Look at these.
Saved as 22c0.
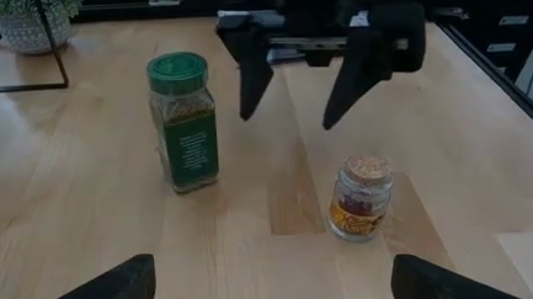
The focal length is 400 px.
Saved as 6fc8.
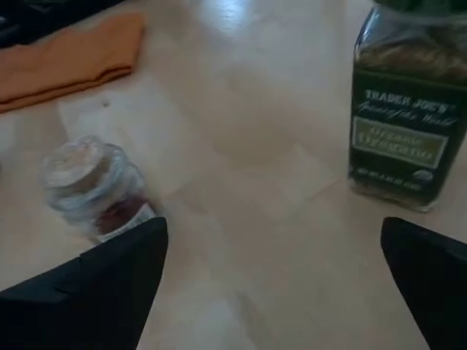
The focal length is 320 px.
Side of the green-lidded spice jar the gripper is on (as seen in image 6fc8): left
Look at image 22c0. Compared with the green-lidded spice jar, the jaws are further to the right in the image.
